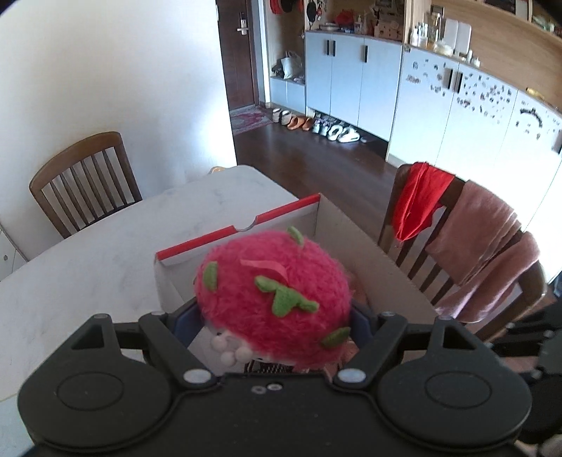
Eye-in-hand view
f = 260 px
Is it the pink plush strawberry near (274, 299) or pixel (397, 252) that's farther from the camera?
Pixel (397, 252)
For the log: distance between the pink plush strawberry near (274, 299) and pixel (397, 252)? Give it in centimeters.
67.3 cm
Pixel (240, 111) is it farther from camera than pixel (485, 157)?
Yes
